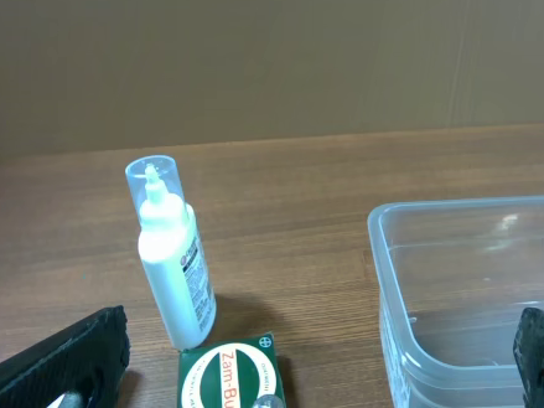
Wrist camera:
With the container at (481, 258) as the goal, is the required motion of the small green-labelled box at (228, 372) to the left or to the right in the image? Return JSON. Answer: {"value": "right"}
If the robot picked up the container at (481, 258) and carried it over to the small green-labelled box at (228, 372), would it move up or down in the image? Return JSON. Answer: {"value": "down"}
